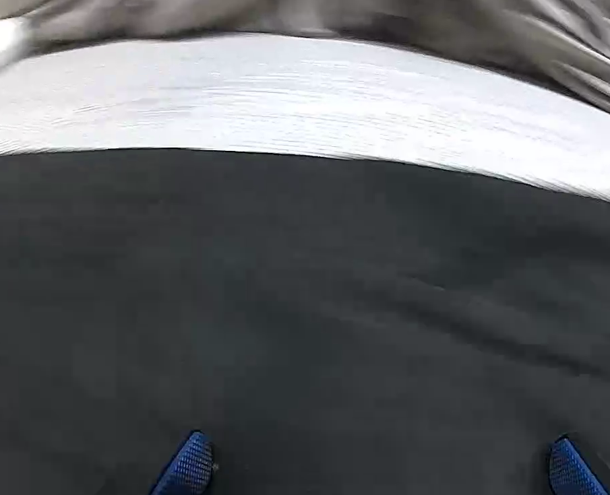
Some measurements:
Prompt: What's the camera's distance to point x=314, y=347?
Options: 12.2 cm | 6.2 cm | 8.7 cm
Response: 12.2 cm

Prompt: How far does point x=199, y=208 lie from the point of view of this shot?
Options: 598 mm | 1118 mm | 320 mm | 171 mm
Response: 171 mm

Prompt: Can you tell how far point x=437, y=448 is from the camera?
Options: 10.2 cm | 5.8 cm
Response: 10.2 cm

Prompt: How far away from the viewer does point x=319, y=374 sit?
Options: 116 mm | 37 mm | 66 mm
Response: 116 mm

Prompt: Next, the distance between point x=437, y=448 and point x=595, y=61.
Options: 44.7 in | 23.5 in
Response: 23.5 in

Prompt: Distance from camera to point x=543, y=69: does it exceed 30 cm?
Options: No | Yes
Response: Yes

